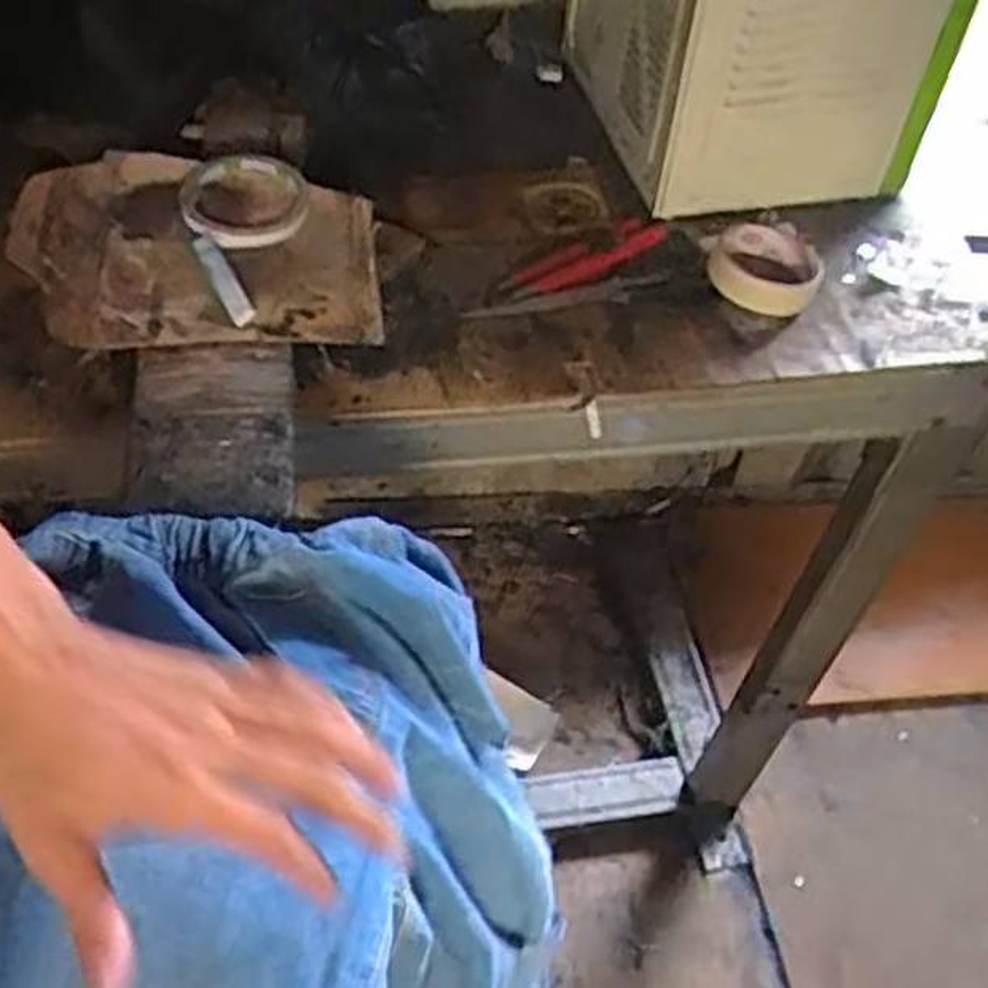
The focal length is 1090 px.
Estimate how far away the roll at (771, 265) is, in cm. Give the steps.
Endpoints: (705, 268), (823, 268)
Actual span: about 8.4 cm
Span in the image = 823 - 705 = 118 px
Distance = focal length * actual span / span in the image = 1090 * 8.4 / 118 = 77.6 cm
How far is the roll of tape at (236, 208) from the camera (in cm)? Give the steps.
Endpoints: (178, 201), (308, 201)
Actual span: about 8.8 cm
Span in the image = 308 - 178 = 130 px
Distance = focal length * actual span / span in the image = 1090 * 8.8 / 130 = 73.8 cm
